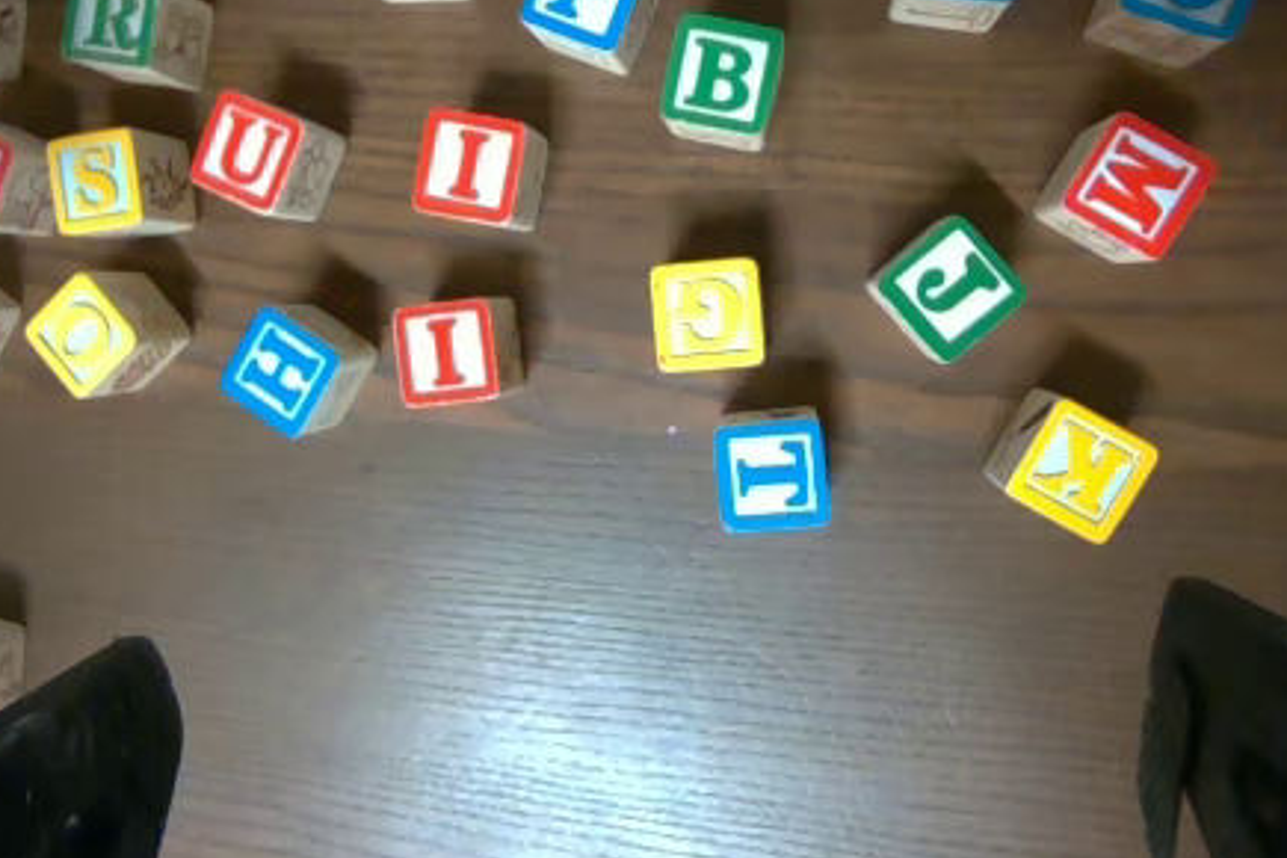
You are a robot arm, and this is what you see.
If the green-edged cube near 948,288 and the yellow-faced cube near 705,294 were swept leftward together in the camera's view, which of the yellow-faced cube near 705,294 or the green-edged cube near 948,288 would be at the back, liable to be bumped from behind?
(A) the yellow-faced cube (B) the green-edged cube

B

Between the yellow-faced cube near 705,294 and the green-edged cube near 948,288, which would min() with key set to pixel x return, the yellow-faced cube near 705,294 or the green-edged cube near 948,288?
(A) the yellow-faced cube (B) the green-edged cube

A

